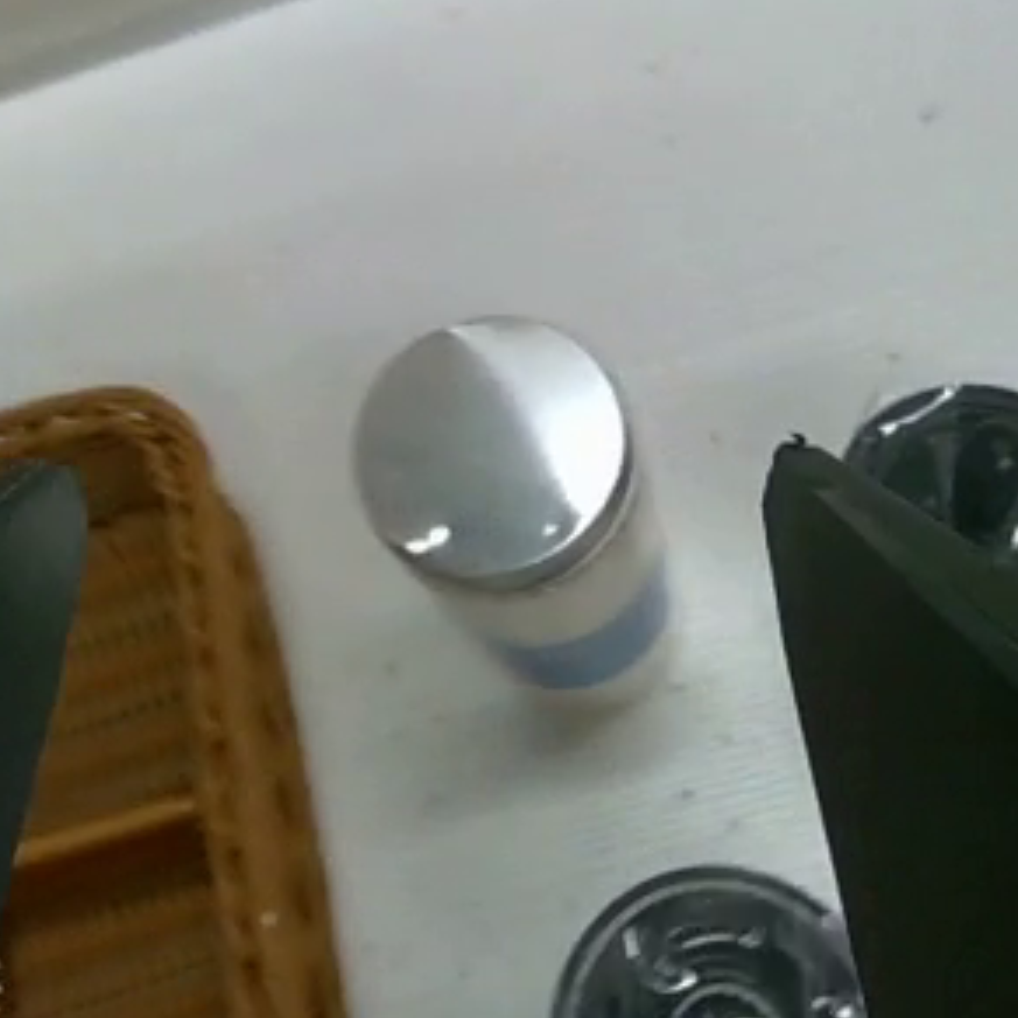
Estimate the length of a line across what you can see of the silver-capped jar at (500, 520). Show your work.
Actual size ≈ 5.1 cm
Edge pixels: (394, 551), (640, 481)
Size in the image = √((640 − 394)² + (551 − 481)²) = 256 px
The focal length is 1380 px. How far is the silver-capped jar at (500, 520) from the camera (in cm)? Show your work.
Depth = focal length × actual size / size in the image = 1380 × 5.1 / 256 = 27.5 cm
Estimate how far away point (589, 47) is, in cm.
50.2
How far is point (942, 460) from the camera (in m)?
0.298
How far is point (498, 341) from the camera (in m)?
0.290
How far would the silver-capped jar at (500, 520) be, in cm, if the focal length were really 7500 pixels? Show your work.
Depth = focal length × actual size / size in the image = 7500 × 5.1 / 256 = 149.4 cm
